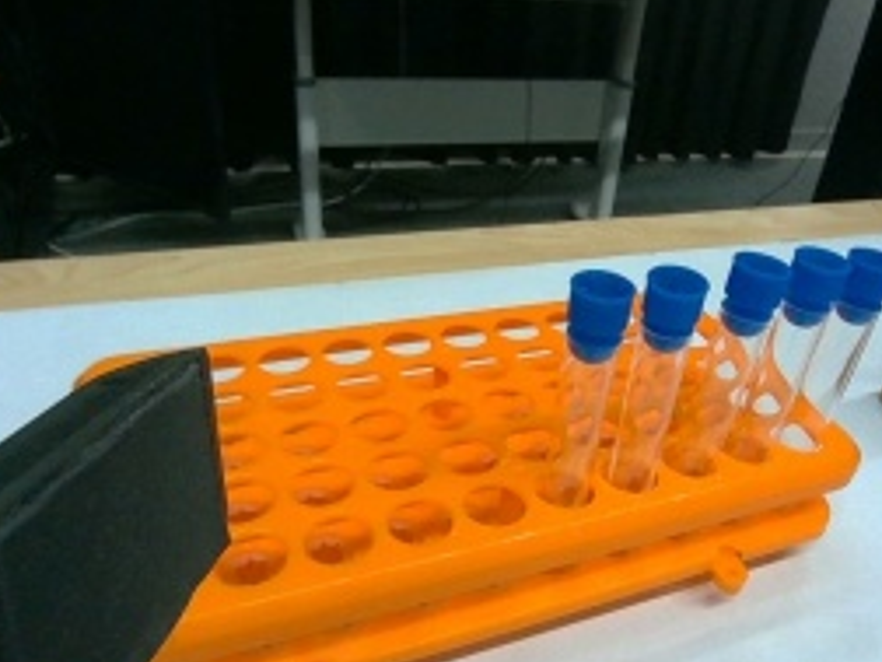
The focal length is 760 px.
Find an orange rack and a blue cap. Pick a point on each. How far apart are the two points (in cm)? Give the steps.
Orange rack: pixel (404, 555), depth ≈ 20.1 cm
Blue cap: pixel (600, 292), depth ≈ 19.4 cm
Gap across the image ≈ 8.6 cm
Depth gap = 20.1 - 19.4 = 0.7 cm
Straight-line distance = sqrt(gap across the image^2 + depth gap^2) = sqrt(8.6^2 + 0.7^2) = 8.6 cm
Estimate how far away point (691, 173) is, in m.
2.540
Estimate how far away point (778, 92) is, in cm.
258.9
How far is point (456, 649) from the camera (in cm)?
23.4
